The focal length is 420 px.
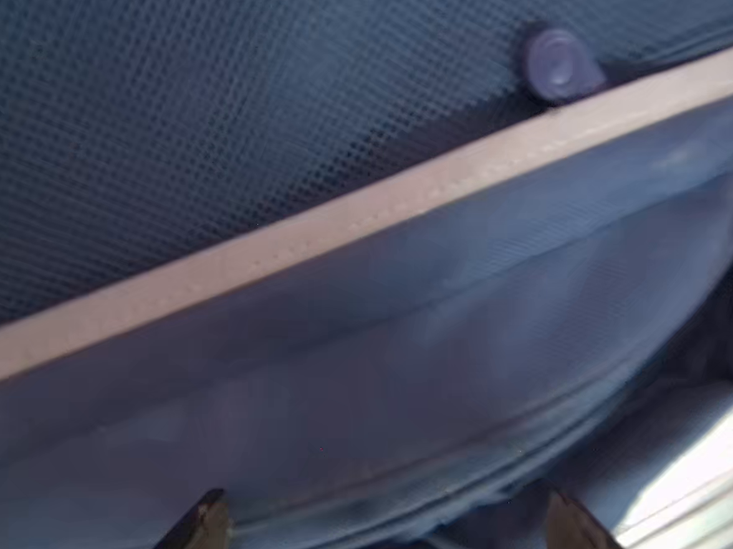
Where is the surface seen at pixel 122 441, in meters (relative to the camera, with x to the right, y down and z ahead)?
(-0.053, 0.034, 0.094)

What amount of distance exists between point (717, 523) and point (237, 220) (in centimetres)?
36.3

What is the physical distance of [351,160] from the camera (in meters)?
0.088

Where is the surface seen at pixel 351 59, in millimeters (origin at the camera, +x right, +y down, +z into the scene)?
(-3, -39, 81)

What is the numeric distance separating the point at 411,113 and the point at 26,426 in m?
0.099

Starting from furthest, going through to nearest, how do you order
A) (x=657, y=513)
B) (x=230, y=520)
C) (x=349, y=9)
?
(x=657, y=513) → (x=230, y=520) → (x=349, y=9)

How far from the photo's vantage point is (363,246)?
8.8 centimetres

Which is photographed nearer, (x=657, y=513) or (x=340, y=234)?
(x=340, y=234)

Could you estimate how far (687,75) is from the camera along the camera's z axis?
83 millimetres

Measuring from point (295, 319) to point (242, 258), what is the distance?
0.016 meters

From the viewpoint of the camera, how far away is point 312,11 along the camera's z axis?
0.254 feet

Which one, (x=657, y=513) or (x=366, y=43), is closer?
(x=366, y=43)

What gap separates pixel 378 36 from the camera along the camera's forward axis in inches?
3.14

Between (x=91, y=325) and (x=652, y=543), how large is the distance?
338mm

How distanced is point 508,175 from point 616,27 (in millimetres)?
36

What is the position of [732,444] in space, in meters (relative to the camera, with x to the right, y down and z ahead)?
(0.234, 0.101, 0.253)

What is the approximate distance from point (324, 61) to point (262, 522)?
0.096 meters

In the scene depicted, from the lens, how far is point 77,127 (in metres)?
0.081

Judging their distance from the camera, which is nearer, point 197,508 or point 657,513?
point 197,508

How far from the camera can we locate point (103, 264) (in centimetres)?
8.9

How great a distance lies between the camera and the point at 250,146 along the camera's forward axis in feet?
0.281

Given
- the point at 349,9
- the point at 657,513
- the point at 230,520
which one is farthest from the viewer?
the point at 657,513

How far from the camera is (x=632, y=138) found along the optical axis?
83 mm
